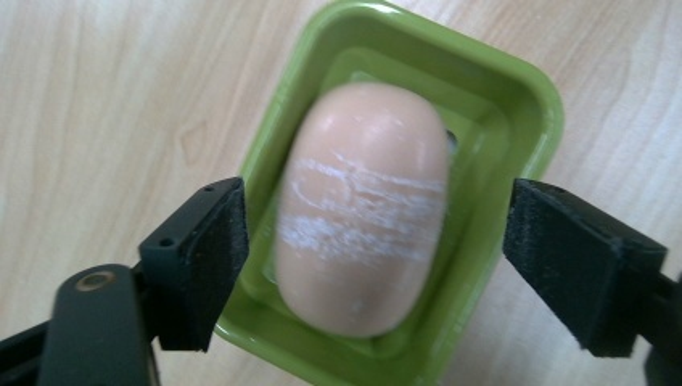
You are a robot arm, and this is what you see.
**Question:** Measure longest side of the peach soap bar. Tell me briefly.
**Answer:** Around 3.4 inches, longest side.

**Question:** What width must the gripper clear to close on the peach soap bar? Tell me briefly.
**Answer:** That'd be about 2.2 inches.

